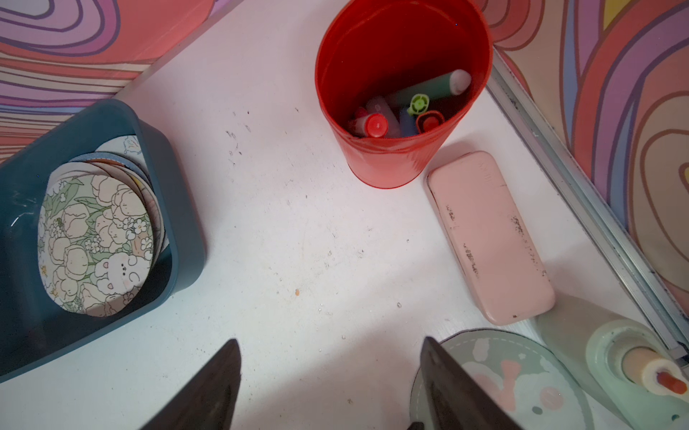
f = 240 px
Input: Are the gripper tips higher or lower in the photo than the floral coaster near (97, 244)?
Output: The gripper tips are lower in the photo.
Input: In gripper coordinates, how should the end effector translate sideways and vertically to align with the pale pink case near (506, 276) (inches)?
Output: The gripper should go 6.9in right and 2.9in down.
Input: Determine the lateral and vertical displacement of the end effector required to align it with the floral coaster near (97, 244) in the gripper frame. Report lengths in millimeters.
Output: You'd move 321mm left and 91mm down.
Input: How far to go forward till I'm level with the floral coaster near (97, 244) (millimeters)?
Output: The floral coaster near (97, 244) is 208mm ahead.
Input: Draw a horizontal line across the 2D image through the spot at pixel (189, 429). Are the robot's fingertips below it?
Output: No.
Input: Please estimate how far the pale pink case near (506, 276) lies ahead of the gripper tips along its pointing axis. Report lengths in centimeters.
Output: 13.2cm.
